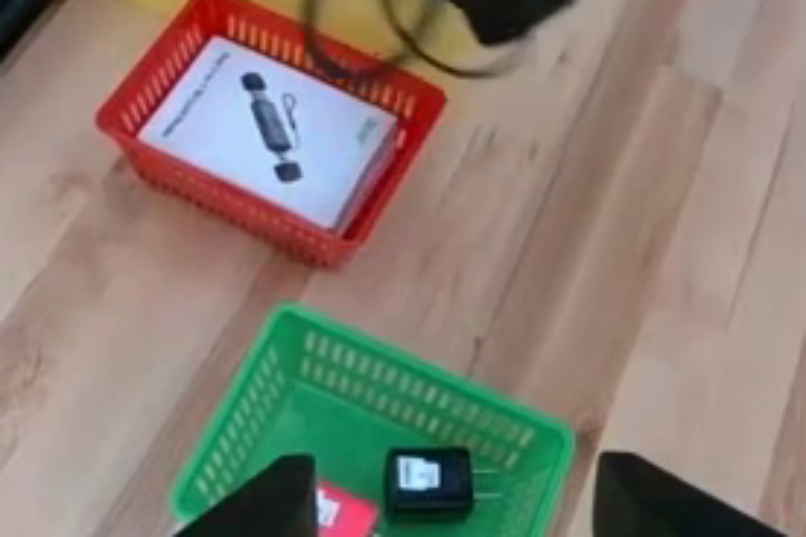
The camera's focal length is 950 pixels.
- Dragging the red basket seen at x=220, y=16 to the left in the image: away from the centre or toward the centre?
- away from the centre
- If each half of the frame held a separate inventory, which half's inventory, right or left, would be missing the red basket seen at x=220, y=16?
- right
